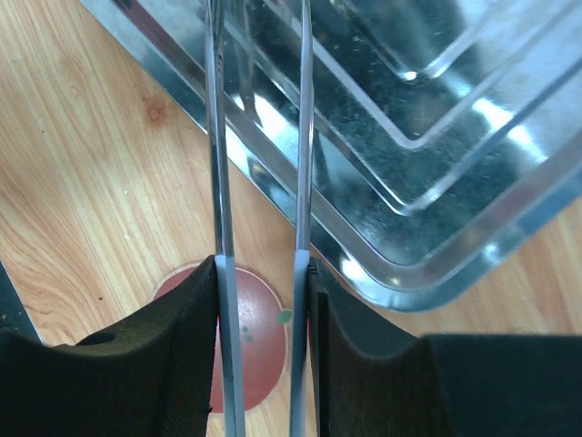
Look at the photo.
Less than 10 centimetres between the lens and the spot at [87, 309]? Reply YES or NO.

NO.

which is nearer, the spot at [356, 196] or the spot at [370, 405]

The spot at [370, 405].

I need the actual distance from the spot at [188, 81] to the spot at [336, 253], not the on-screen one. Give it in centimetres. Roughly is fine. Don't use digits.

Eleven centimetres.

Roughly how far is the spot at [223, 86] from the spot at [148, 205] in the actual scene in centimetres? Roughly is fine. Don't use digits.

Seven centimetres.

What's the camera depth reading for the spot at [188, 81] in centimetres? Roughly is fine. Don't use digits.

Nineteen centimetres.

